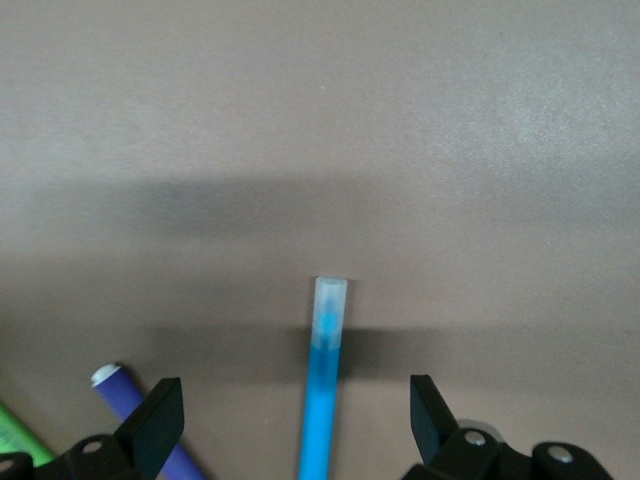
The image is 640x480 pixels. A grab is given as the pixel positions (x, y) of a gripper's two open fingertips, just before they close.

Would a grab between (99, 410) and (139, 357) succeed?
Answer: Yes

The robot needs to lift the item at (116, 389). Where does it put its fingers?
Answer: [[99, 399], [140, 368]]

